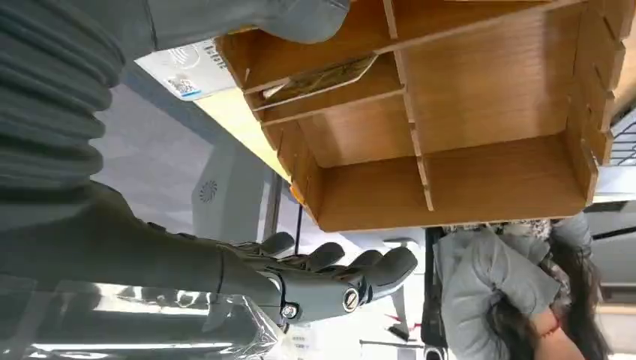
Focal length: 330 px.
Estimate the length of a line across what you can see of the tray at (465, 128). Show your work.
Physical size ≈ 20.0 cm
Edge pixels: (257, 120), (612, 101)
Size in the image = sqrt((612 - 257)^2 + (120 - 101)^2) = 356 px
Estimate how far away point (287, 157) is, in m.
0.25
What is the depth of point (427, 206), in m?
0.25
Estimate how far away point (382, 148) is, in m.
0.27
